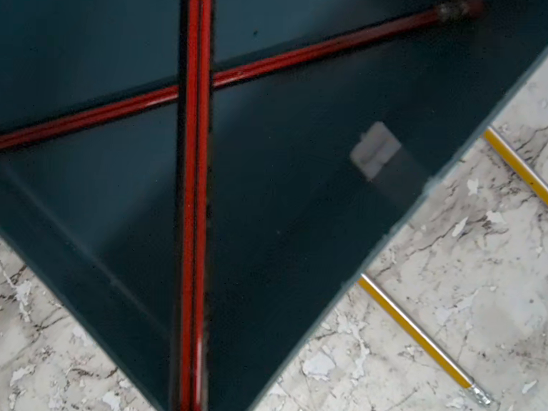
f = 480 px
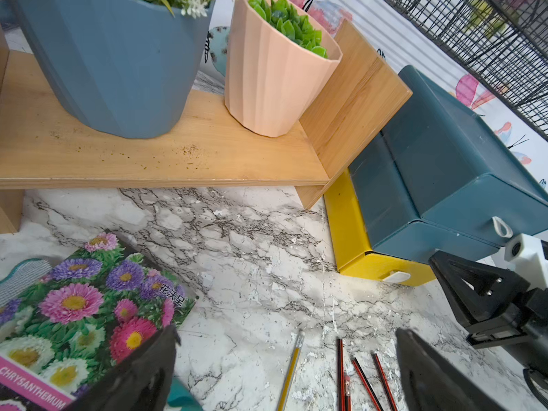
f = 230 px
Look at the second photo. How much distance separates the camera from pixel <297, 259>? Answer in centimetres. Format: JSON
{"estimate_cm": 33.9}

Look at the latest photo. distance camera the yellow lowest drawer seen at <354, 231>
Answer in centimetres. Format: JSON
{"estimate_cm": 32.7}

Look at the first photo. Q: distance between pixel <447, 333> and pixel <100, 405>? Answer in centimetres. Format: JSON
{"estimate_cm": 18.2}

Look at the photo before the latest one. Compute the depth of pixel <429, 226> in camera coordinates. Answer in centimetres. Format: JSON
{"estimate_cm": 27.6}

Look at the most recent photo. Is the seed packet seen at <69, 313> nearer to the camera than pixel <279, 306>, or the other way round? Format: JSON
{"estimate": "seed packet seen at <69, 313>"}

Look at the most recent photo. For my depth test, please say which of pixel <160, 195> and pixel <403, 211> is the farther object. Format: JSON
{"estimate": "pixel <160, 195>"}

